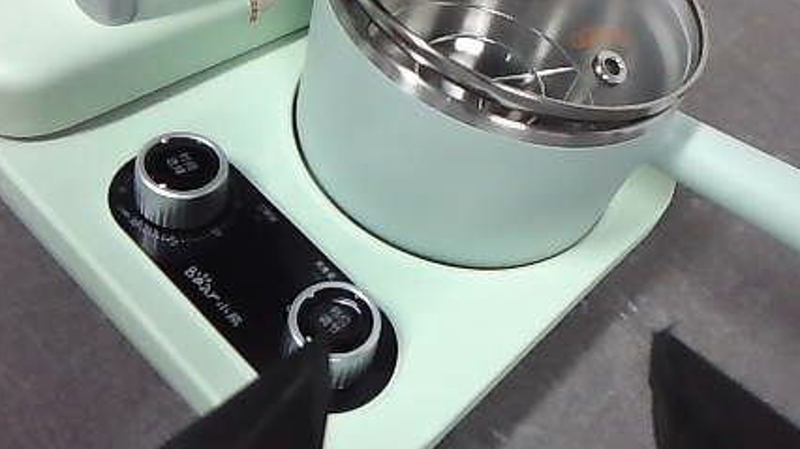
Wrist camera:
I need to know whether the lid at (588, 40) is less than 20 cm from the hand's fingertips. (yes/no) No.
